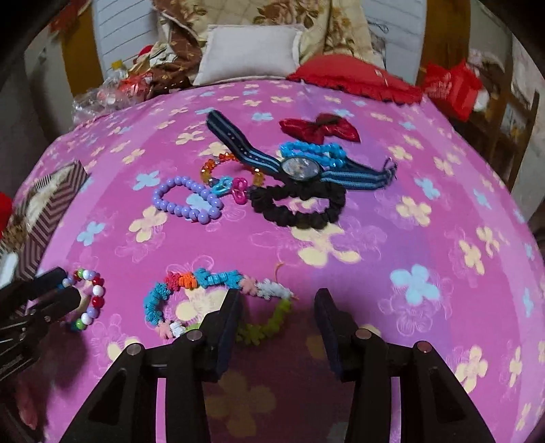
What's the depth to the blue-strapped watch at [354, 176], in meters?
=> 0.179 meters from the camera.
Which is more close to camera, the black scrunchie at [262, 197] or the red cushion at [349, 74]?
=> The black scrunchie, by the look of it.
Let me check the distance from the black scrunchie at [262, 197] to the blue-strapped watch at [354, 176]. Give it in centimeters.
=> About 9.0 centimeters, straight-line.
